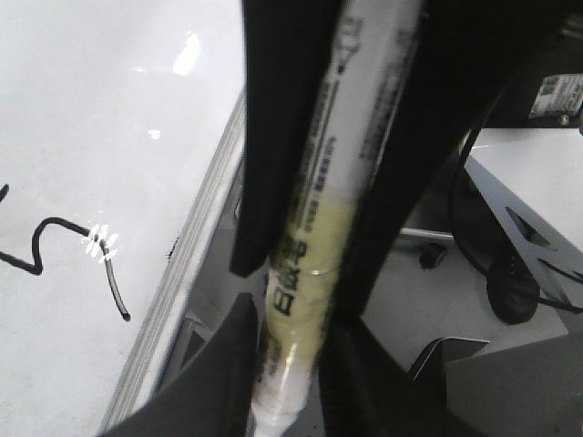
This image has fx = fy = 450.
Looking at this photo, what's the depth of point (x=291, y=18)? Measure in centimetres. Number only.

8.0

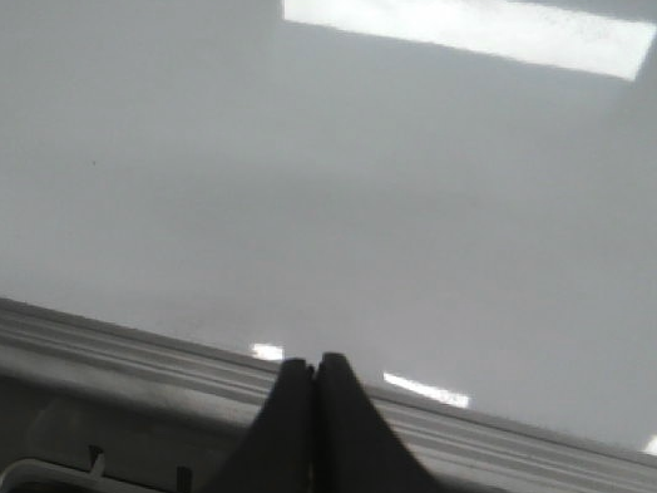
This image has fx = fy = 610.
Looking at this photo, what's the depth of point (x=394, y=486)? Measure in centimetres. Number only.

7.5

